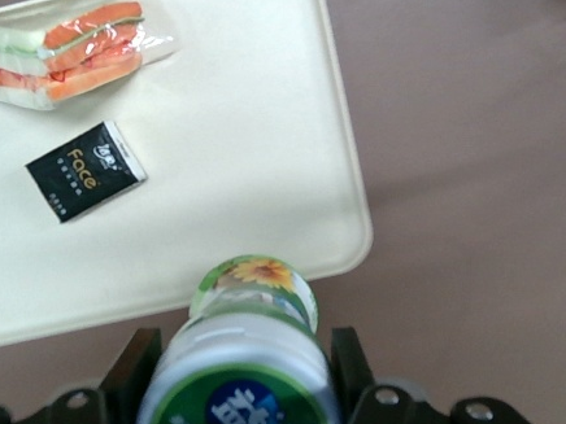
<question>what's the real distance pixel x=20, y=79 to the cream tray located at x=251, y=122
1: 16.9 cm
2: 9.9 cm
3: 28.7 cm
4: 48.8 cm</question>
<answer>1</answer>
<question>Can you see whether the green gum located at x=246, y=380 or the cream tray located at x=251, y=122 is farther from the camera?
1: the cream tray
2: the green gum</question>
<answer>1</answer>
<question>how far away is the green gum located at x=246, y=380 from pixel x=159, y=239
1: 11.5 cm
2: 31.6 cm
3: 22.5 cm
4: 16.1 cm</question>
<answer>2</answer>
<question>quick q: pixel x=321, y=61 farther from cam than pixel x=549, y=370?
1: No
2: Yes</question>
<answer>1</answer>
